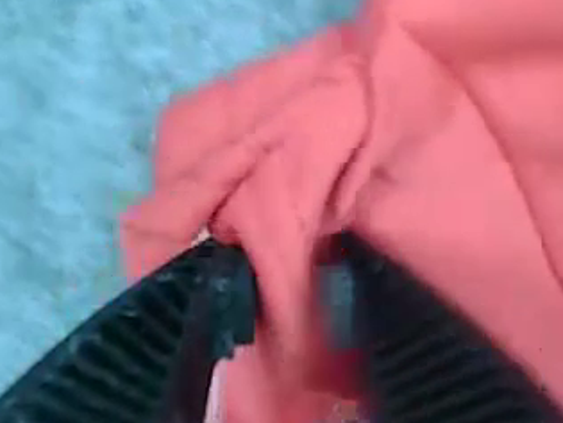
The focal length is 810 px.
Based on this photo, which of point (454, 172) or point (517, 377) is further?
point (454, 172)

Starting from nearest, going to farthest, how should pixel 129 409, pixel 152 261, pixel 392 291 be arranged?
pixel 129 409 < pixel 392 291 < pixel 152 261

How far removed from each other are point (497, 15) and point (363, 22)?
20mm

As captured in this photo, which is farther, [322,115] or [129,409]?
[322,115]

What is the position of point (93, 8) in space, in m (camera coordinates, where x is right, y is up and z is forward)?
(-0.029, 0.032, 0.125)

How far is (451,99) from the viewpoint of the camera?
0.12 metres

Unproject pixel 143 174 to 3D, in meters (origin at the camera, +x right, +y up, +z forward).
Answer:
(-0.024, 0.006, 0.140)

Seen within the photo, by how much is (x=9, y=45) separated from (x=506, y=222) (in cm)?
8.6

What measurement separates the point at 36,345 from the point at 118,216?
0.04 meters

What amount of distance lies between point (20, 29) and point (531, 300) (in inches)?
3.78

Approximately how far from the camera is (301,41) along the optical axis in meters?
0.12

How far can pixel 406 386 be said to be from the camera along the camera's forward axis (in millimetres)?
99

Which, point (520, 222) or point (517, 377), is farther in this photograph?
point (520, 222)

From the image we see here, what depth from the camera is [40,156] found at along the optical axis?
13.9 centimetres

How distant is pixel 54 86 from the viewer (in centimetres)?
13.2

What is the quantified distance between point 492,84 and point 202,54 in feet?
0.15

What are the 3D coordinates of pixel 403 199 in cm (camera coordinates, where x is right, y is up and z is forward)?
(2.0, 0.2, 13.2)

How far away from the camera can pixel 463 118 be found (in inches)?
5.00

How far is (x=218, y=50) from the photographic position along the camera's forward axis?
128 mm

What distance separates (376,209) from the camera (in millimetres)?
133

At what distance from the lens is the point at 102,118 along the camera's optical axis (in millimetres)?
135

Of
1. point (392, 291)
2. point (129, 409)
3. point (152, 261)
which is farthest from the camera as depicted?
point (152, 261)

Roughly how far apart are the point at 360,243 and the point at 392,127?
0.02 metres
